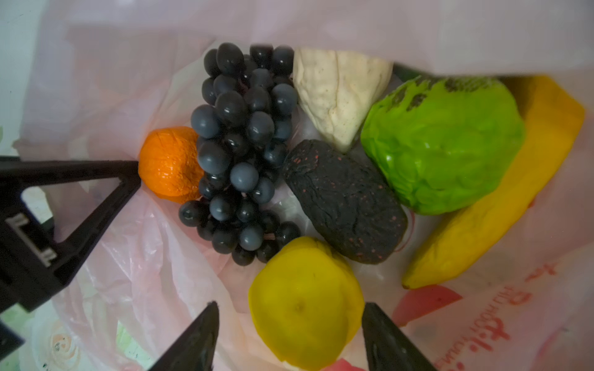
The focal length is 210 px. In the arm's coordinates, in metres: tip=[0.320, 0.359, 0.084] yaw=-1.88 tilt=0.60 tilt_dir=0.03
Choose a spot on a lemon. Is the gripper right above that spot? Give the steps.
Lemon: pixel (306, 295)
Where the gripper would land: (289, 312)
Error right in the picture ≈ 0.007 m
Error up in the picture ≈ 0.008 m
Picture right, in the arm's axes = (cos(yaw), sin(yaw)) = (cos(-1.88), sin(-1.88)) = (-0.304, -0.953)
Picture up, in the arm's axes = (-sin(yaw), cos(yaw)) = (0.953, -0.304)
Move = error right · picture right + error up · picture up = 0.007 · (-0.304, -0.953) + 0.008 · (0.953, -0.304) = (0.005, -0.009) m
Target = tip + move = (0.320, 0.359) + (0.005, -0.009) = (0.325, 0.350) m
Length of the move = √(0.005² + (-0.009)²) = 0.010 m
Lined up (within 0.02 m)? 0.010 < 0.02, so yes
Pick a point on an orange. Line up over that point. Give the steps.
Orange: pixel (170, 172)
Where the gripper would land: (289, 312)
Error right in the picture ≈ -0.089 m
Error up in the picture ≈ 0.070 m
Picture right, in the arm's axes = (cos(yaw), sin(yaw)) = (cos(-1.88), sin(-1.88)) = (-0.304, -0.953)
Picture up, in the arm's axes = (-sin(yaw), cos(yaw)) = (0.953, -0.304)
Move = error right · picture right + error up · picture up = -0.089 · (-0.304, -0.953) + 0.070 · (0.953, -0.304) = (0.094, 0.064) m
Target = tip + move = (0.320, 0.359) + (0.094, 0.064) = (0.414, 0.423) m
Length of the move = √(0.094² + 0.064²) = 0.114 m
Lined up before the move (within 0.02 m)? 0.114 ≥ 0.02, so no
